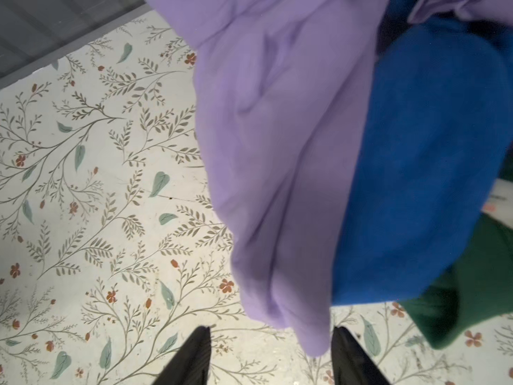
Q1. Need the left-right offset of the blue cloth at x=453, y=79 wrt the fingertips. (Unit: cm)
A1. right by 8.2 cm

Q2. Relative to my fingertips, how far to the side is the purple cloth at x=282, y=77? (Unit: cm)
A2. right by 0.6 cm

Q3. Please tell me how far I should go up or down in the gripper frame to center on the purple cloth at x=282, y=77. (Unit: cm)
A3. up by 8.8 cm

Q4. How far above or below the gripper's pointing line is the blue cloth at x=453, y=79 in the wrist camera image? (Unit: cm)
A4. up by 8.7 cm

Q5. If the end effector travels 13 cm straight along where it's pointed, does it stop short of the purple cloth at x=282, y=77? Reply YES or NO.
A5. NO

